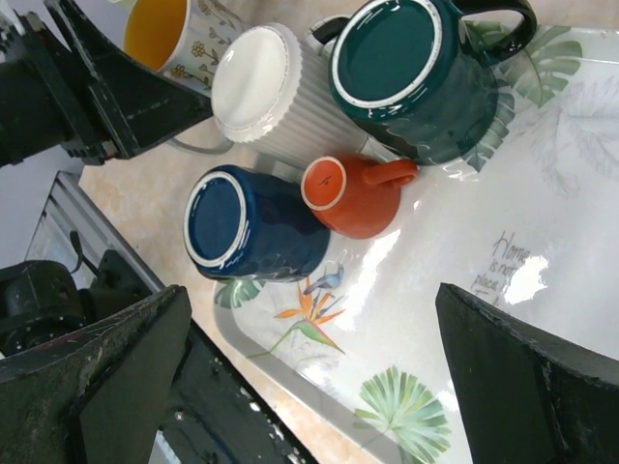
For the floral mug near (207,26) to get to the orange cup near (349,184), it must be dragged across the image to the right.
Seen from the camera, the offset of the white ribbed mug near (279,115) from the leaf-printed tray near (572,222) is 7.0in to the left, 2.7in up and 0.7in forward.
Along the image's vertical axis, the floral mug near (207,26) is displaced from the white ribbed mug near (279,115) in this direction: up.
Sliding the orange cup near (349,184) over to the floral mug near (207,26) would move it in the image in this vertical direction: up.
